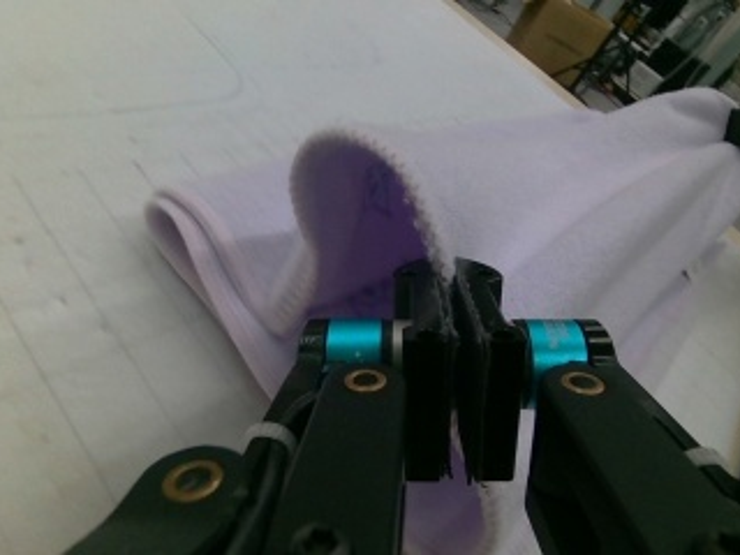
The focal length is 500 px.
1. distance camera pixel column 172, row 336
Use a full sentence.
The distance between the camera and pixel column 172, row 336 comes out to 15.4 cm.
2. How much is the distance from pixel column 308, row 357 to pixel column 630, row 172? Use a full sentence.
The Euclidean distance from pixel column 308, row 357 to pixel column 630, row 172 measures 22.2 cm.
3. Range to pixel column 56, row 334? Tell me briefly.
The depth of pixel column 56, row 334 is 14.1 cm.
